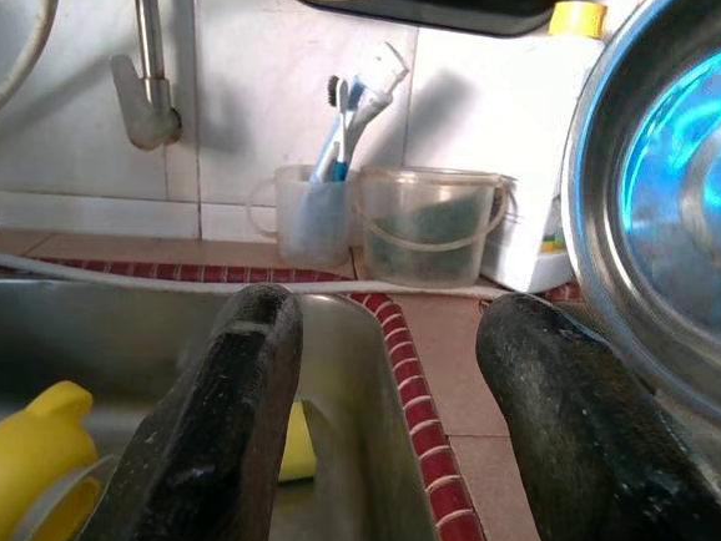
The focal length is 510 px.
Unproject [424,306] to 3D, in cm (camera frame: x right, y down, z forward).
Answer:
(5.1, 2.8, 40.4)

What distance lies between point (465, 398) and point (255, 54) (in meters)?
0.336

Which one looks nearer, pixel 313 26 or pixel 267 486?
pixel 267 486

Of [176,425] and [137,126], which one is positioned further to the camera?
[137,126]

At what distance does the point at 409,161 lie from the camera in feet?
1.597

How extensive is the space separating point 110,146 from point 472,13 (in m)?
0.336

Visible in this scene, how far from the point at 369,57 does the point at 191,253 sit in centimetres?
23.9

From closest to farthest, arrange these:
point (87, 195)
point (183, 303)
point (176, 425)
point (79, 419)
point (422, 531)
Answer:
point (176, 425) → point (422, 531) → point (79, 419) → point (183, 303) → point (87, 195)

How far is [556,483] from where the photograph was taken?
70mm

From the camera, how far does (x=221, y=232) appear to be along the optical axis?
0.493 meters

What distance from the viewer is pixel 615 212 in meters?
0.177

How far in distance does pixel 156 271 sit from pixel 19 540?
20.7cm

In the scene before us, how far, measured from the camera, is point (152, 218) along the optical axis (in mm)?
482

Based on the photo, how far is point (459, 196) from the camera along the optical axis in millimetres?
387

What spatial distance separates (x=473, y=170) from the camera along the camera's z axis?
19.52 inches

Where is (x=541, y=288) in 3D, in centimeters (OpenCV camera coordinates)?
(15.8, 1.6, 44.1)

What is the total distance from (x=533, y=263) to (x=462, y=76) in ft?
0.601

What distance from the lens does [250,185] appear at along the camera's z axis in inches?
18.90

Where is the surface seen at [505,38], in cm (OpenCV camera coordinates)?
(13.0, -20.8, 45.0)

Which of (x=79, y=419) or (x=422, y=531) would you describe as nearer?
(x=422, y=531)

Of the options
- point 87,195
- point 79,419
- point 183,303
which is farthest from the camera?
point 87,195

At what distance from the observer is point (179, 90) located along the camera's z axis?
1.449ft

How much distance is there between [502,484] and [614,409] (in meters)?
0.192
